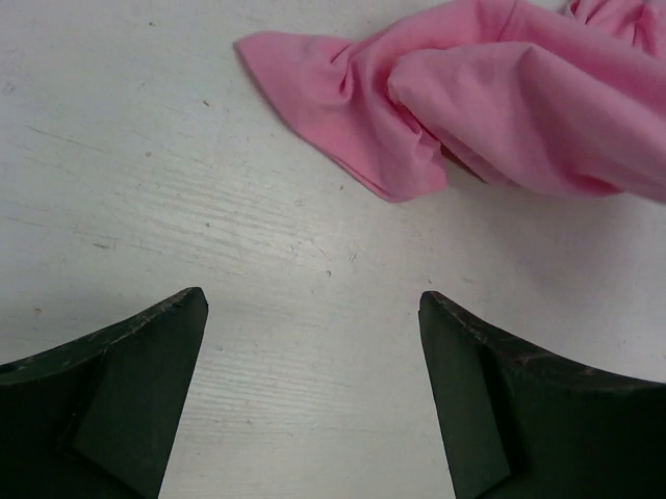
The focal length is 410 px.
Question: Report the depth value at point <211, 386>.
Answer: Maybe 22.5 cm.

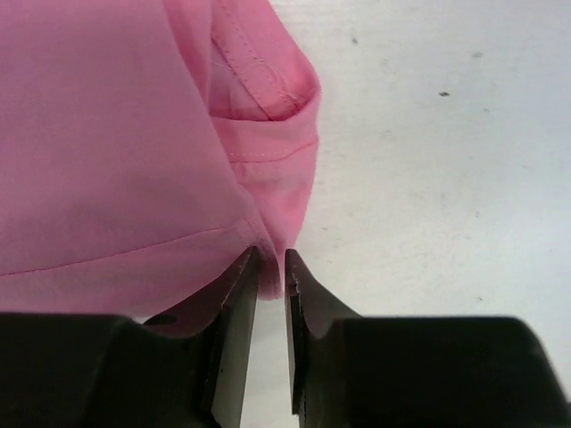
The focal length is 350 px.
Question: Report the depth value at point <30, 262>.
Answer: Maybe 13.3 cm.

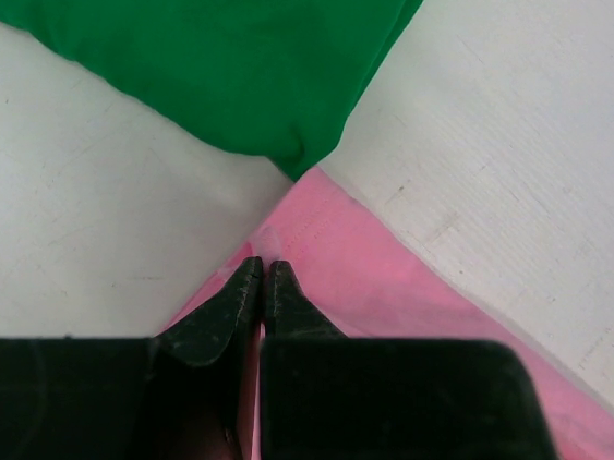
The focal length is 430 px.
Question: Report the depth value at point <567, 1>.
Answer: Maybe 24.4 cm.

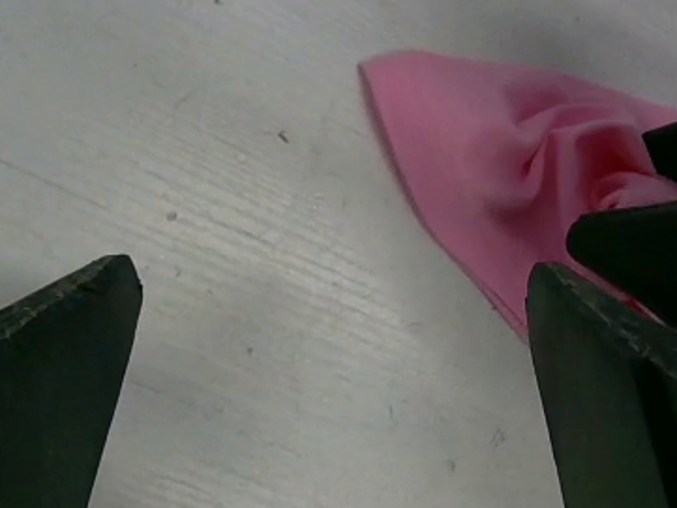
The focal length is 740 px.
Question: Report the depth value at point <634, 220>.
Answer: Maybe 19.7 cm.

